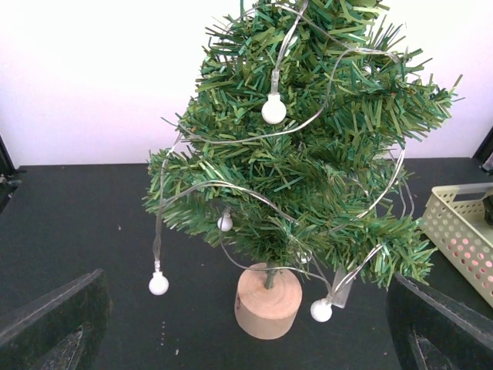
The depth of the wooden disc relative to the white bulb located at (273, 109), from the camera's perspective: farther.
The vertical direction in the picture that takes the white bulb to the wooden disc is down.
